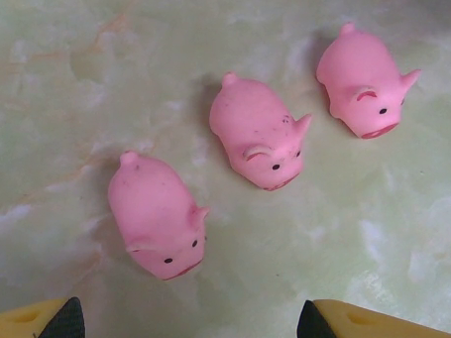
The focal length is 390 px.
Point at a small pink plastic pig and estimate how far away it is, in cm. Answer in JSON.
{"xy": [361, 77], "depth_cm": 16.4}
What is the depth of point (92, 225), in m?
0.16
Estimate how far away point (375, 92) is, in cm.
16.0
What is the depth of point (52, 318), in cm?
7.7
